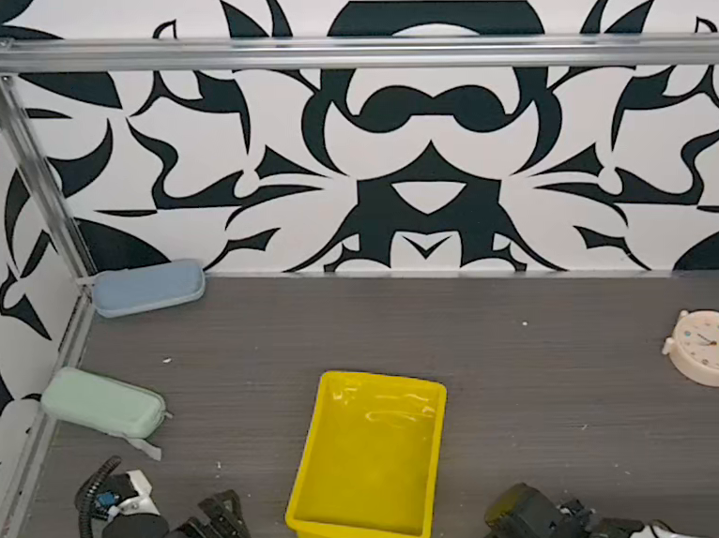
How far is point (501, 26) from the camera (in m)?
0.968
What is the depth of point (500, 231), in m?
1.221
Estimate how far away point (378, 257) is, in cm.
125.2
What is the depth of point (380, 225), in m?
1.199
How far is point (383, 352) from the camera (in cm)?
115.8
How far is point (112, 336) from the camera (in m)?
1.193
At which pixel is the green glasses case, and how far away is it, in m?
(82, 396), 1.041 m
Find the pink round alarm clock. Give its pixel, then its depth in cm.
(709, 349), 110.0 cm
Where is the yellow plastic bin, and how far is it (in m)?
(367, 476), 0.973 m
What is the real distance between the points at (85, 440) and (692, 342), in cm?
92.9
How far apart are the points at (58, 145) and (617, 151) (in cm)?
85.3
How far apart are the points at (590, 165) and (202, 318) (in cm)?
68.0
